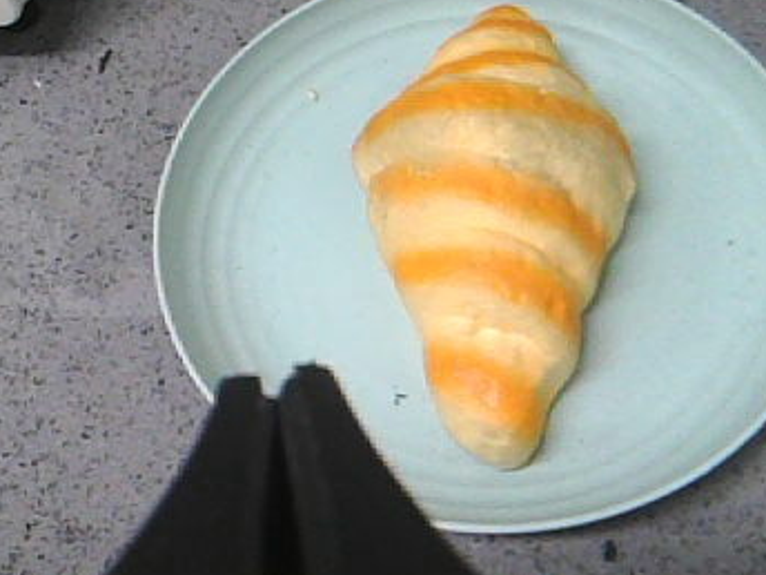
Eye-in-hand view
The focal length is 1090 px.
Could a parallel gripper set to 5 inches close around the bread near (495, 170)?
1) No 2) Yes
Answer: 2) Yes
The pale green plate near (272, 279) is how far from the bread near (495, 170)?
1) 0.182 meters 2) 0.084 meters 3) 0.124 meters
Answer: 2) 0.084 meters
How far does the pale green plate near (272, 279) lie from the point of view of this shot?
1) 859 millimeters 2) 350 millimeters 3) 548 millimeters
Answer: 2) 350 millimeters
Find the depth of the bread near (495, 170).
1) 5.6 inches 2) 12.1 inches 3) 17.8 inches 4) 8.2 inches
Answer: 2) 12.1 inches
